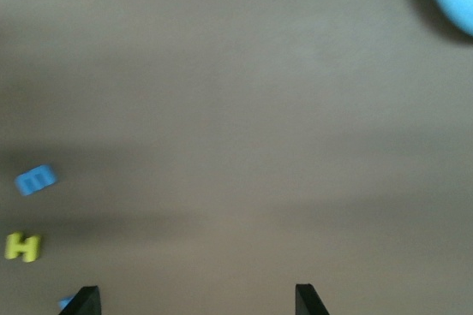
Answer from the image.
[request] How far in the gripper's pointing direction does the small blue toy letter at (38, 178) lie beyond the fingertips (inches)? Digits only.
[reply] 8.1
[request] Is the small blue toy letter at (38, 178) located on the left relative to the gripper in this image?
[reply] yes
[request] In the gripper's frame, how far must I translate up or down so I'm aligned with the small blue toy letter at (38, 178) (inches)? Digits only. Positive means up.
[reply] 1.0
